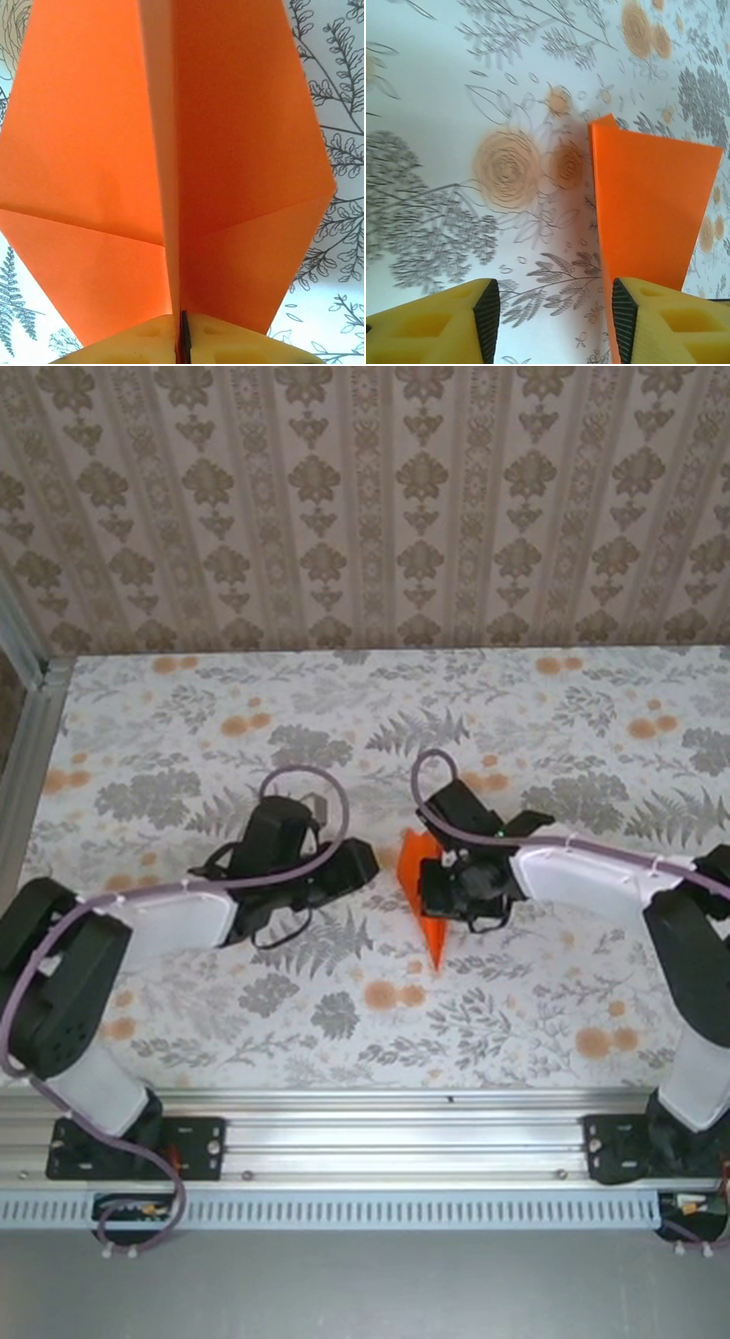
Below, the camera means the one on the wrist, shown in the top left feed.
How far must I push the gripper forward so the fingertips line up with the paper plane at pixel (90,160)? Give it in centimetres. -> About 0.8 centimetres.
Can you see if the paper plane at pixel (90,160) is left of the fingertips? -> Yes.
